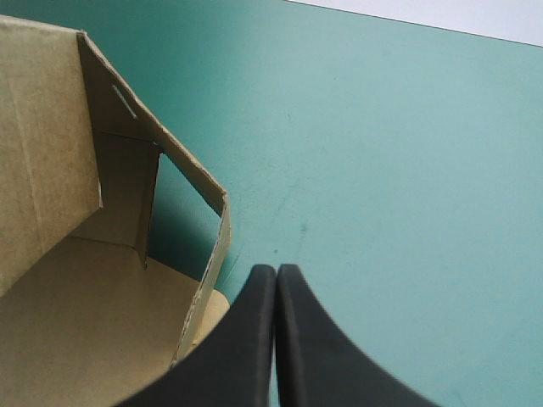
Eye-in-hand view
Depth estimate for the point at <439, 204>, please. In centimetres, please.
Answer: 44.0cm or so.
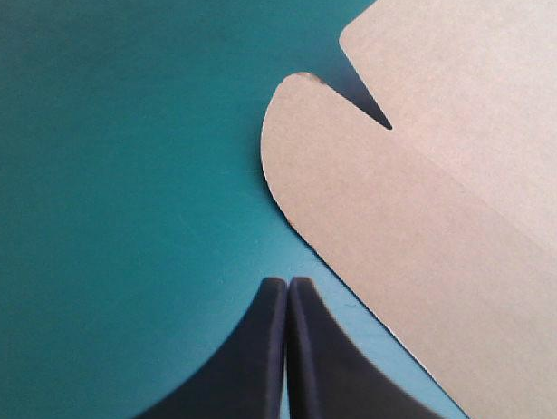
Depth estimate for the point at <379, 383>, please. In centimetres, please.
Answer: 7.4cm or so.
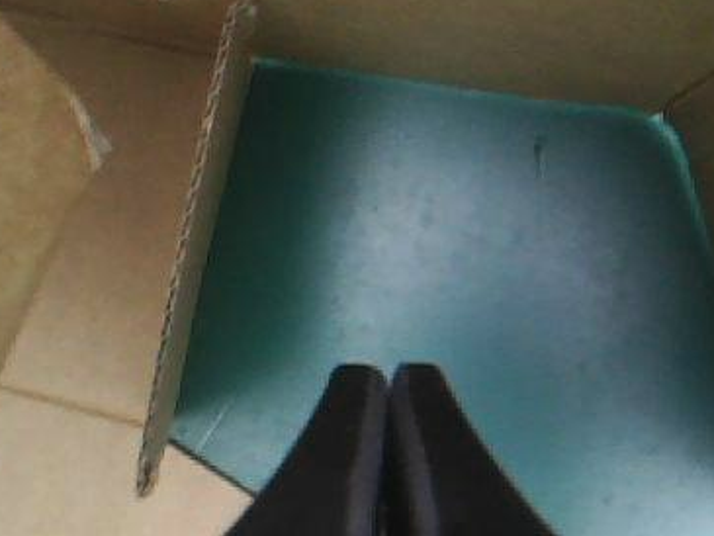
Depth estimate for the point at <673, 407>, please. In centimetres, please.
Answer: 23.5cm or so.
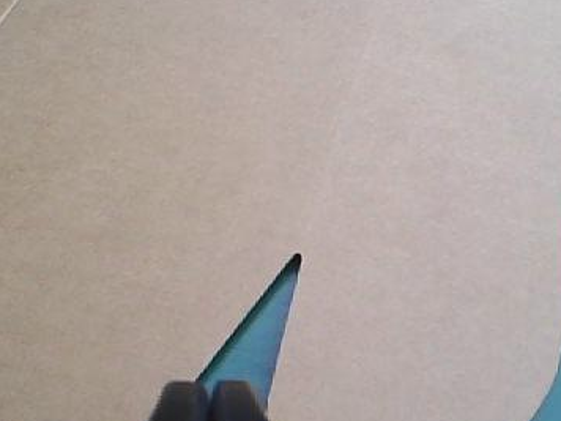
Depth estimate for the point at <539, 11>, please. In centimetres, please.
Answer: 40.6cm or so.
